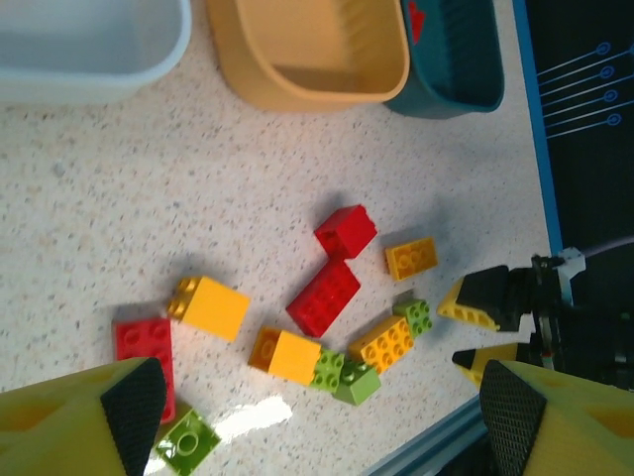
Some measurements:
Q1. Which way, rightward or leftward in the camera's view, must the yellow brick located at (205, 304) be slid to knock into the yellow-orange brick located at (410, 258)?
A1. rightward

Q2. Which vertical edge of the frame is not the closest one to the green brick located at (185, 440), right or left?
A2. right

Q3. Imagine a barrier running down the left edge of the frame. Which would be nearer to it sideways, the yellow brick located at (205, 304) or the yellow-orange brick located at (410, 258)?
A3. the yellow brick

Q4. If the image is split into two equal columns numbered 0 and 1 from the left, which holds the green brick located at (185, 440), column 0 or column 1?
A4. column 0

Q5. Would turning the camera left reduce the error in centring the white rounded shallow plastic tub located at (69, 52)?
A5. yes

Q6. Of the statements the yellow brick located at (205, 304) is nearer or the yellow-orange brick located at (410, 258) is nearer, regarding closeness to the lens, which one holds?
A6. the yellow brick is nearer

